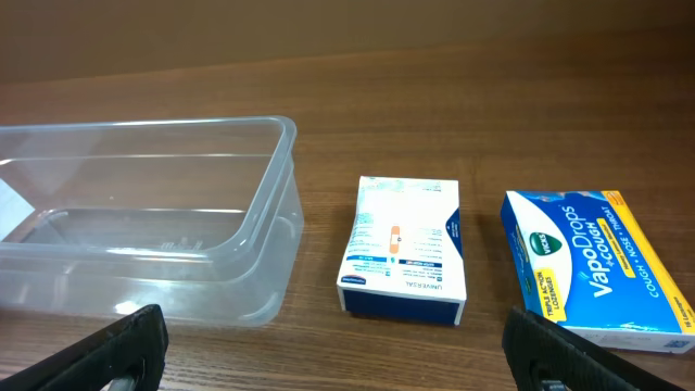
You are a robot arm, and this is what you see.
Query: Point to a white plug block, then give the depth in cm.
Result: no white plug block in this image
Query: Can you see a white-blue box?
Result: yes
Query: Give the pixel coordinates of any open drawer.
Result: no open drawer visible
